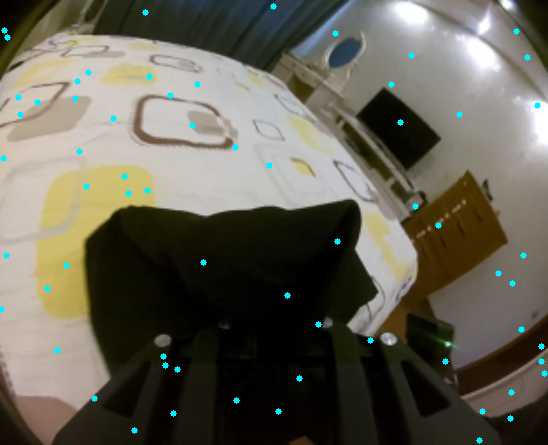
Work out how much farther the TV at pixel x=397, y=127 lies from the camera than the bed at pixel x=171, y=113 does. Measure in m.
1.21 m
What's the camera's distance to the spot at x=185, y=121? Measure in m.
0.40 m
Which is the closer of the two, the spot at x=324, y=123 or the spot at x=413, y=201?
the spot at x=413, y=201
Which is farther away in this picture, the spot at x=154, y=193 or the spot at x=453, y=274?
the spot at x=453, y=274
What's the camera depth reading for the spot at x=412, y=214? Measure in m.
1.63 m
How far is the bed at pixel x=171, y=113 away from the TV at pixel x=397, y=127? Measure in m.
1.98 m
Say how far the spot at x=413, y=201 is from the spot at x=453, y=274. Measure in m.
0.75 m
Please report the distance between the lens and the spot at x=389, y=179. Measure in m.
1.67 m
